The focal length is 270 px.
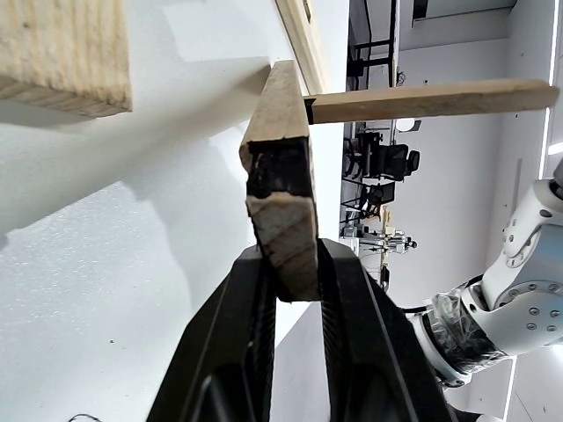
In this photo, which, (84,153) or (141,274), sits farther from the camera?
(141,274)

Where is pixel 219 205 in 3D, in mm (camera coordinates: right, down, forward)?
(-49, -16, 185)

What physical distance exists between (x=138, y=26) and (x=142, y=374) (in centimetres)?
16.6

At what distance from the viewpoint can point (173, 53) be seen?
138 mm

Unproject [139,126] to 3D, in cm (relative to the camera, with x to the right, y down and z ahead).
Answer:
(-6.9, -4.7, 12.3)

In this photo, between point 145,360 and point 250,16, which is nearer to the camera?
point 145,360

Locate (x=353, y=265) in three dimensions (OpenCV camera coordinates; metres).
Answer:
(0.017, 0.010, 0.072)

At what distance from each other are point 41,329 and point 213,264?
0.317 ft

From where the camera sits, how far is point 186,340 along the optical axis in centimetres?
6.1

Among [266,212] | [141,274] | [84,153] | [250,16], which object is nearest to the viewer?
[266,212]

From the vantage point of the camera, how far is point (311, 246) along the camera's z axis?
0.237 ft

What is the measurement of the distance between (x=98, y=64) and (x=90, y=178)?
0.139 feet

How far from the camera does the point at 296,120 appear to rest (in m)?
0.083

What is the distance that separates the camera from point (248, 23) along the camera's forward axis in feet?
0.659

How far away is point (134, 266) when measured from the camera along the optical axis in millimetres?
127

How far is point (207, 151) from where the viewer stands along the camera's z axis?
16.9 centimetres

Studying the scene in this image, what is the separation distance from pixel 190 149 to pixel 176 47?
0.051 metres

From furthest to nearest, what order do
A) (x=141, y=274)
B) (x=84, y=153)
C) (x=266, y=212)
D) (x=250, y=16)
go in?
(x=250, y=16) → (x=141, y=274) → (x=84, y=153) → (x=266, y=212)

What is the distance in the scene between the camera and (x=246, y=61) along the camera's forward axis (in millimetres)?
202

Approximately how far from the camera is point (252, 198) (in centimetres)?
6.5

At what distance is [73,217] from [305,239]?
9.2cm

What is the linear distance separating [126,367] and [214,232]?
0.287ft

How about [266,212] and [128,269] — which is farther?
[128,269]
